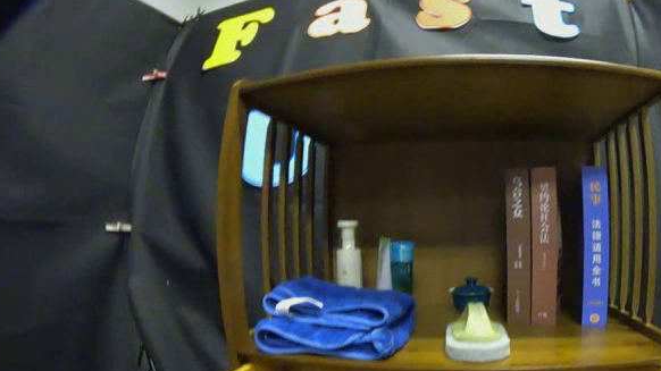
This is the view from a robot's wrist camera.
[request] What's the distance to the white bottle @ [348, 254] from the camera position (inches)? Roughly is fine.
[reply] approximately 24 in
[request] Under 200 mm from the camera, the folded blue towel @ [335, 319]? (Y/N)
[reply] N
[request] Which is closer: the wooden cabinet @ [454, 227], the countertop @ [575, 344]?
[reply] the countertop
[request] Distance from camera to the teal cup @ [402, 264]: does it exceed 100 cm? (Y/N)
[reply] N
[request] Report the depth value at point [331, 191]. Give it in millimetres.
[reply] approximately 763 mm
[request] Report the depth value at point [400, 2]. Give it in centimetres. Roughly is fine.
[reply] approximately 123 cm
